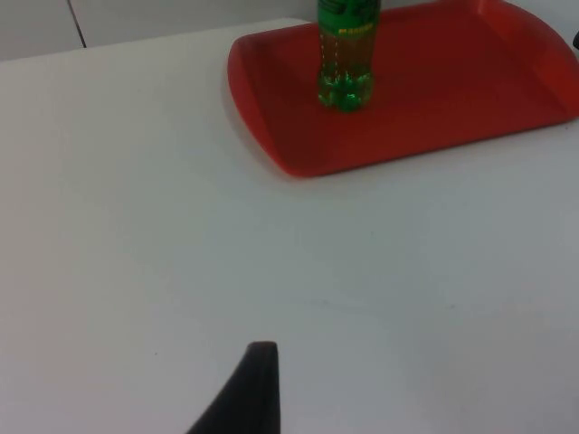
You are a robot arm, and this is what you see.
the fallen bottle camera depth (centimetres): no fallen bottle visible
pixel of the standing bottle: (346, 54)
